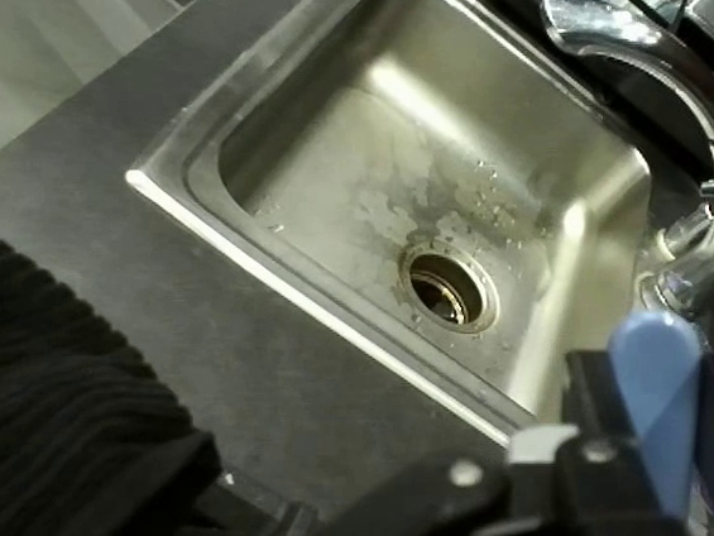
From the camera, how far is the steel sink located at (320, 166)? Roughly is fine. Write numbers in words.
Ninety-three centimetres.

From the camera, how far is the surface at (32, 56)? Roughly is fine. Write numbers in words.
One hundred eighty-three centimetres.

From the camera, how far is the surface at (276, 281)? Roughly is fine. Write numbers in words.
Sixty-two centimetres.

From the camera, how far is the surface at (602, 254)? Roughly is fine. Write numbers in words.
One hundred centimetres.

